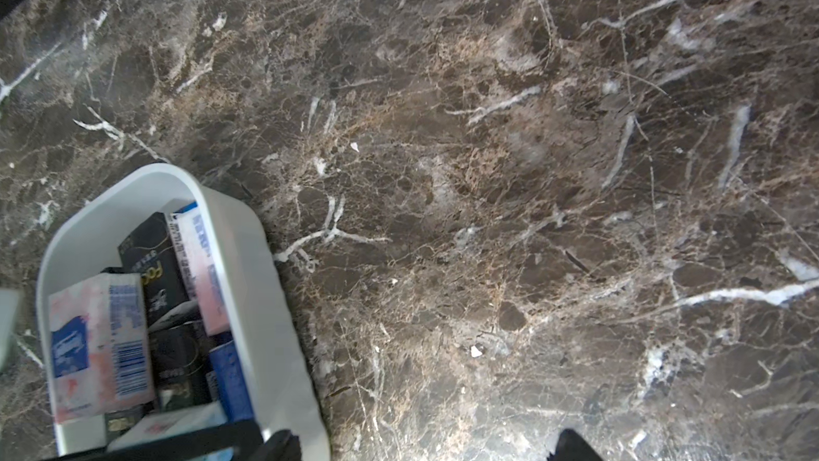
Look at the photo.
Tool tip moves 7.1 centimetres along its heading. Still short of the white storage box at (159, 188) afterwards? Yes.
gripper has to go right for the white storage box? No.
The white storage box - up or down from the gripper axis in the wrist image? Up.
